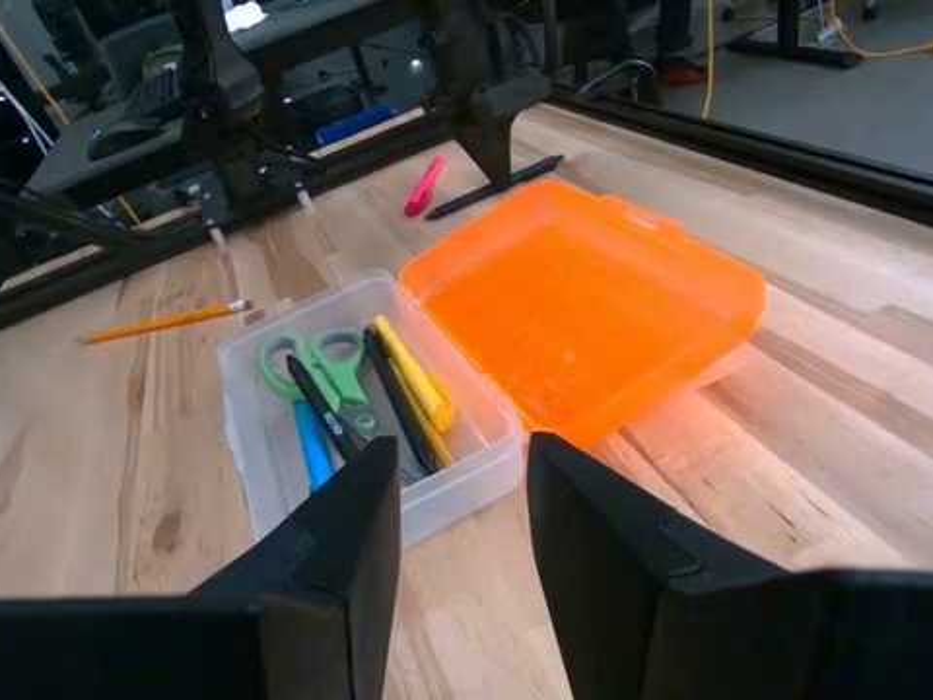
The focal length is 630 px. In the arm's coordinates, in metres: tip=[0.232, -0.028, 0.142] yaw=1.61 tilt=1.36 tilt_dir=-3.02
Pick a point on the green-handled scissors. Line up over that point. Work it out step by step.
Green-handled scissors: at (335, 370)
Going straight down, the gripper lands: below the image
Error right in the image ≈ -0.102 m
Error up in the image ≈ 0.243 m
Image right, in the arm's axes = (cos(yaw), sin(yaw)) = (cos(1.61), sin(1.61)) = (-0.039, 0.999)
Image up, in the arm's axes = (-sin(yaw), cos(yaw)) = (-0.999, -0.039)
Move = error right × image right + error up × image up = -0.102 × (-0.039, 0.999) + 0.243 × (-0.999, -0.039) = (-0.239, -0.111) m
Goal = tip + move = (0.232, -0.028) + (-0.239, -0.111) = (-0.007, -0.139) m
Length of the move = √((-0.239)² + (-0.111)²) = 0.264 m
Lined up before the move (within 0.02 m)? 0.264 ≥ 0.02, so no
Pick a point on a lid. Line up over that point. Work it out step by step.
Lid: at (589, 304)
Going straight down, the gripper lands: below the image
Error right in the image ≈ 0.061 m
Error up in the image ≈ 0.261 m
Image right, in the arm's axes = (cos(yaw), sin(yaw)) = (cos(1.61), sin(1.61)) = (-0.039, 0.999)
Image up, in the arm's axes = (-sin(yaw), cos(yaw)) = (-0.999, -0.039)
Move = error right × image right + error up × image up = 0.061 × (-0.039, 0.999) + 0.261 × (-0.999, -0.039) = (-0.263, 0.051) m
Goal = tip + move = (0.232, -0.028) + (-0.263, 0.051) = (-0.031, 0.023) m
Length of the move = √((-0.263)² + 0.051²) = 0.268 m
Lined up before the move (within 0.02 m)? 0.268 ≥ 0.02, so no
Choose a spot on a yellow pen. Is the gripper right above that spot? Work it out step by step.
Yellow pen: at (434, 401)
Going straight down, the gripper lands: below the image
Error right in the image ≈ -0.039 m
Error up in the image ≈ 0.195 m
Image right, in the arm's axes = (cos(yaw), sin(yaw)) = (cos(1.61), sin(1.61)) = (-0.039, 0.999)
Image up, in the arm's axes = (-sin(yaw), cos(yaw)) = (-0.999, -0.039)
Move = error right × image right + error up × image up = -0.039 × (-0.039, 0.999) + 0.195 × (-0.999, -0.039) = (-0.193, -0.047) m
Goal = tip + move = (0.232, -0.028) + (-0.193, -0.047) = (0.039, -0.075) m
Length of the move = √((-0.193)² + (-0.047)²) = 0.199 m
Lined up (within 0.02 m)? 0.199 ≥ 0.02, so no
